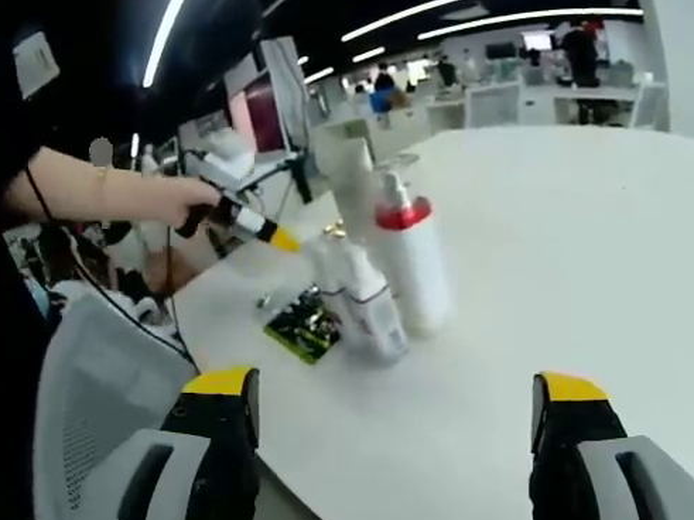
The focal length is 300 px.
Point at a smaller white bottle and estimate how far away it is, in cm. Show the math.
Pixel: (372, 307)
Edges: (349, 309), (390, 294)
Apparent size = √((390 - 349)² + (309 - 294)²) = 44 px
Physical size ≈ 3.4 cm
Distance = focal length × physical size / apparent size = 300 × 3.4 / 44 = 23.2 cm
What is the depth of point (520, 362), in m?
0.211
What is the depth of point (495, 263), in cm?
33.8
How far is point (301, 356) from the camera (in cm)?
28.4
